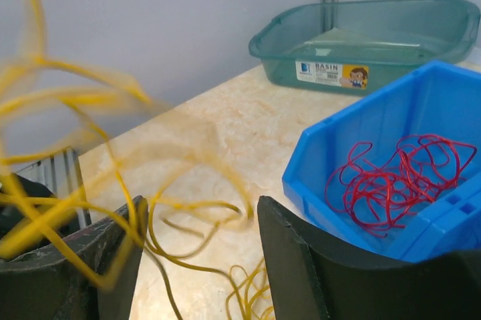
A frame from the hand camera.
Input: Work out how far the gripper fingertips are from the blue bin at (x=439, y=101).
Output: The blue bin is 0.375 m away.
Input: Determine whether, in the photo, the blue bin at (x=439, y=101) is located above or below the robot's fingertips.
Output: In the photo, the blue bin at (x=439, y=101) is above the robot's fingertips.
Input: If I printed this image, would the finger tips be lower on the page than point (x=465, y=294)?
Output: No.
